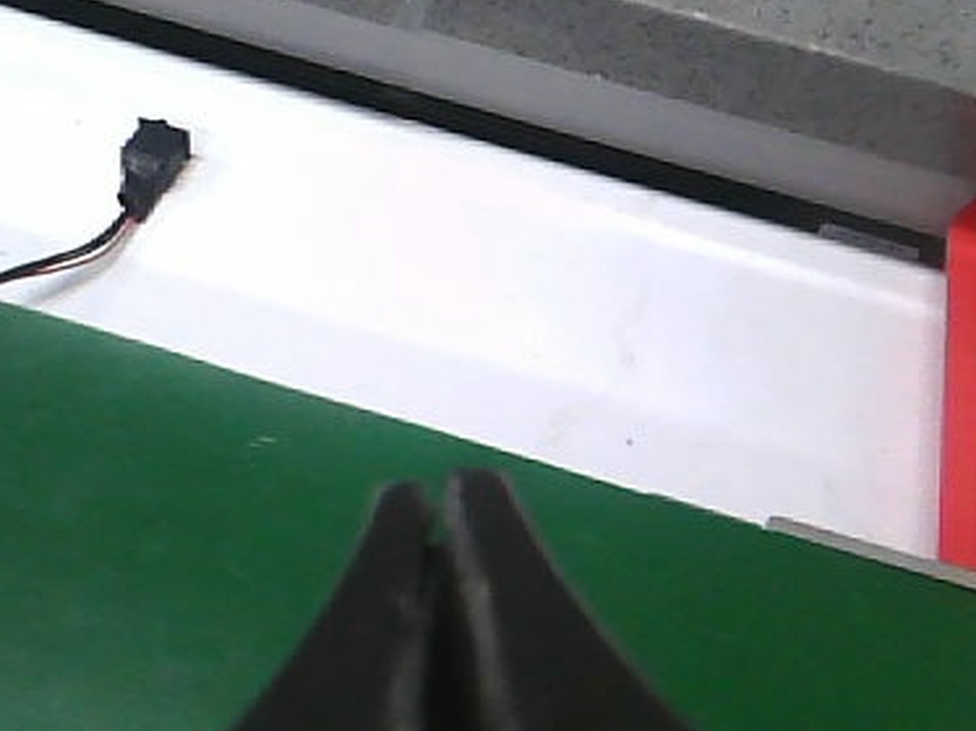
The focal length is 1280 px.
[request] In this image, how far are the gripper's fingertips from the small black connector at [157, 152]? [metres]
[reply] 0.392 m
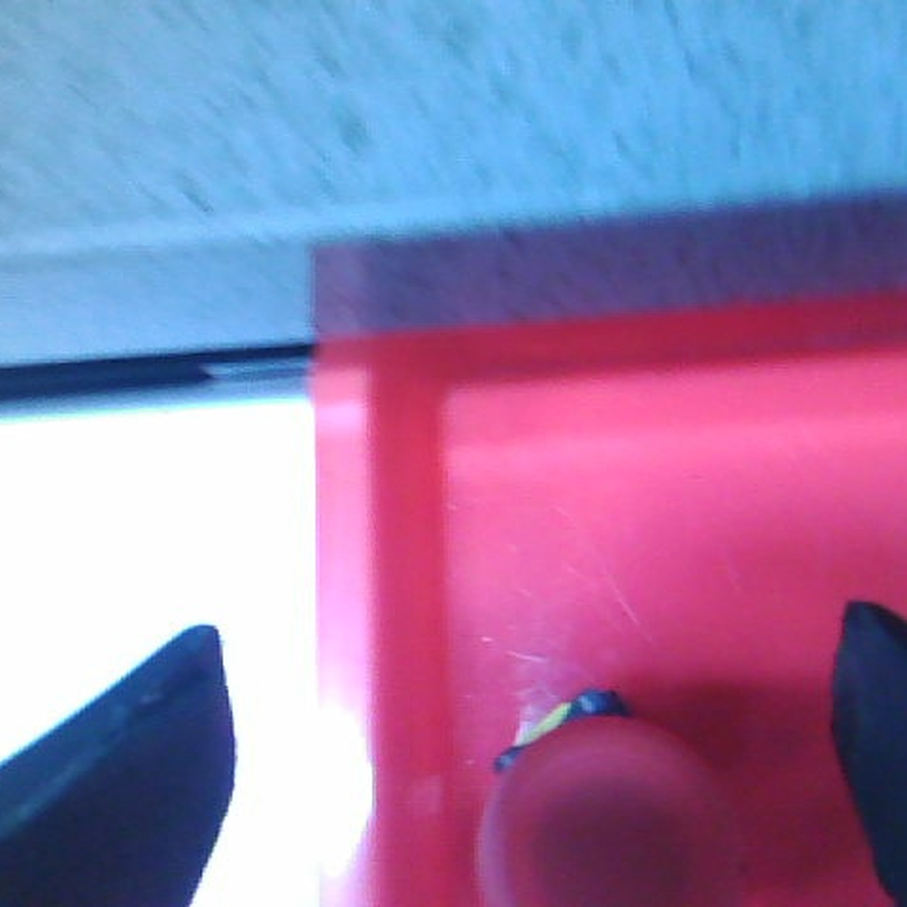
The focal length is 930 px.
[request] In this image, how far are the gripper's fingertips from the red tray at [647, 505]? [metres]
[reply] 0.105 m
